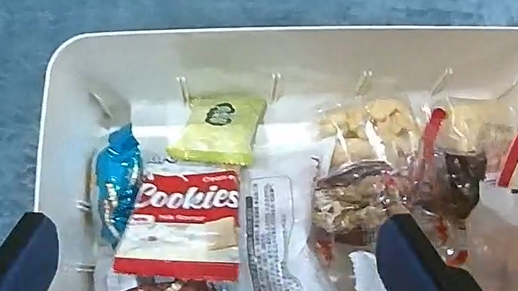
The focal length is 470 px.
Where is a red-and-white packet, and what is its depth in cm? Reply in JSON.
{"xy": [182, 231], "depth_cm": 24.1}
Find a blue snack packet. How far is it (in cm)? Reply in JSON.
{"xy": [119, 162], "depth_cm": 27.9}
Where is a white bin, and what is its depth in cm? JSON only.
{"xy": [101, 79], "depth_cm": 28.3}
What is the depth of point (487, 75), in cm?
28.1
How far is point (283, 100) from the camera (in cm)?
30.8
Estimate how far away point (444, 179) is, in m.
0.227
